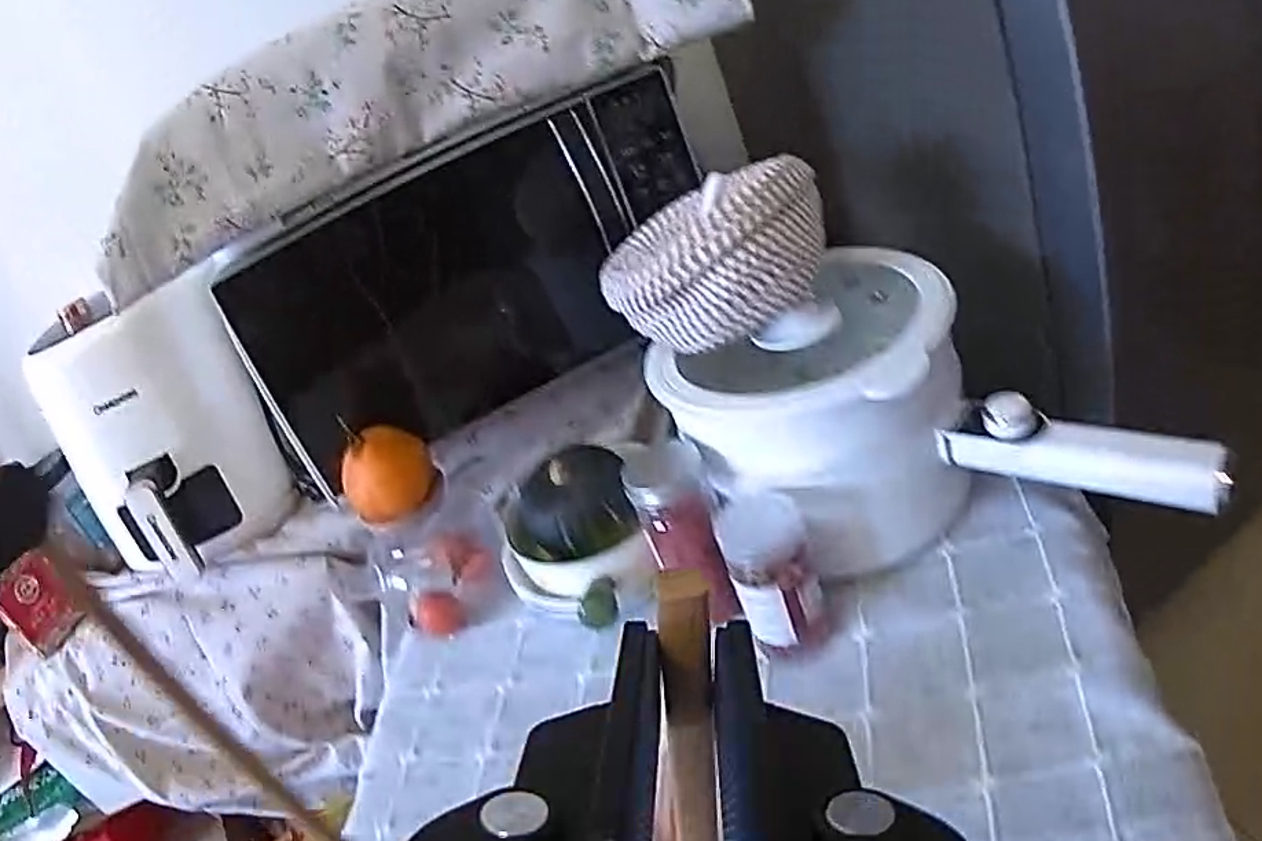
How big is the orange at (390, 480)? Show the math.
True size ~ 7.8 cm
Edge pixels: (365, 431), (407, 514)
Apparent size = sqrt((407 - 365)**2 + (514 - 431)**2) = 93 px
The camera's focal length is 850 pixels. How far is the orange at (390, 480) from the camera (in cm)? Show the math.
Distance from the camera = focal length * true size / apparent size = 850 * 7.8 / 93 = 71.3 cm
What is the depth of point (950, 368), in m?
0.593
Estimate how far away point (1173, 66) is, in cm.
54.5
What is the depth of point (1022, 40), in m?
0.541
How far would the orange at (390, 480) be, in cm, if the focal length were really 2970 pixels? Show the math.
Distance from the camera = focal length * true size / apparent size = 2970 * 7.8 / 93 = 249.1 cm
